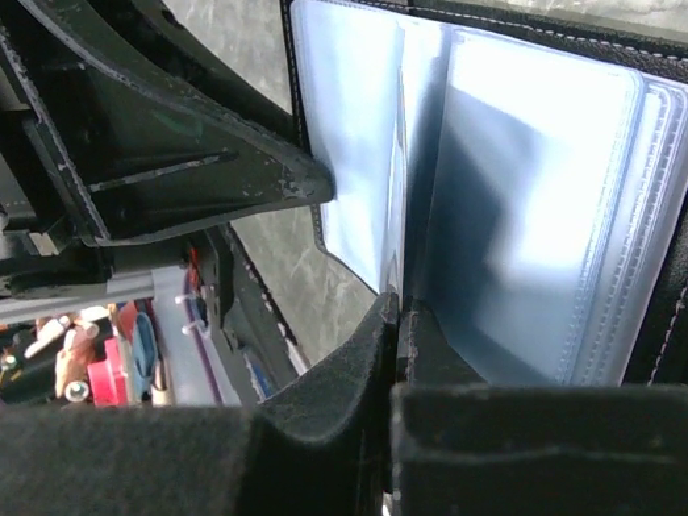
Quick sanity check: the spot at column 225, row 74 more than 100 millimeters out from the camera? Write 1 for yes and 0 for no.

1

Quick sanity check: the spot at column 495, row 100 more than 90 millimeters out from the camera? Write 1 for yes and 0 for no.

1

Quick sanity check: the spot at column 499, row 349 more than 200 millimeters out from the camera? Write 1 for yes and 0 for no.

0

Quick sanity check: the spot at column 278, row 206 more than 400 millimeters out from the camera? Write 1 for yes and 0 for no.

0

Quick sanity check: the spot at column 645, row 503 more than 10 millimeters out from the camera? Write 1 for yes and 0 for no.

1

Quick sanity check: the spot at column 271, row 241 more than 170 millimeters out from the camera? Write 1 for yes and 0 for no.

1

